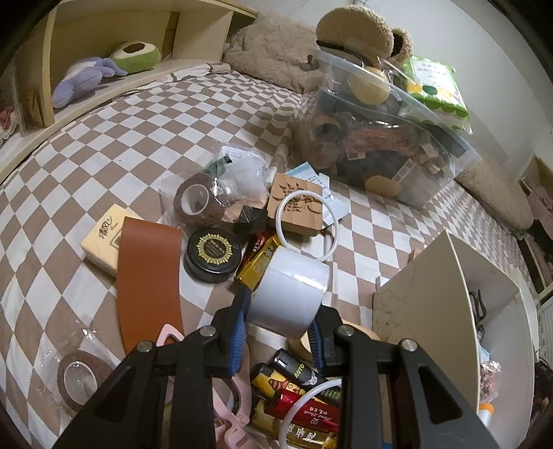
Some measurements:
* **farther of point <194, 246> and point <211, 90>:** Point <211, 90>.
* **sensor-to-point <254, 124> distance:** 15.1 in.
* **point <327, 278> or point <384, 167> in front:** Point <327, 278>.
